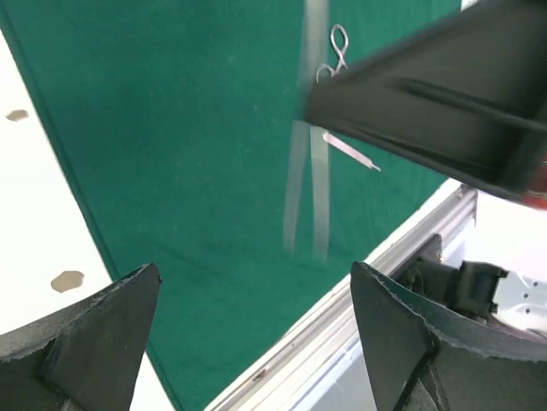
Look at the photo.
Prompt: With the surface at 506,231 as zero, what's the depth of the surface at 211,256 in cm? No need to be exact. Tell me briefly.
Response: Close to -46 centimetres.

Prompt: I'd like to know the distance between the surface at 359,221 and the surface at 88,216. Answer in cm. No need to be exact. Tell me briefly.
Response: About 32 centimetres, straight-line.

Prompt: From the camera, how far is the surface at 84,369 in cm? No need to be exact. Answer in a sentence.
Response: I'd say 9 centimetres.

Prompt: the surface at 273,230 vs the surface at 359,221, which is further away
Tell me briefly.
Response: The surface at 359,221, I'd say.

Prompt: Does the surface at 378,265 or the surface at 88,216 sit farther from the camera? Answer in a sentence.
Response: My answer is the surface at 378,265.

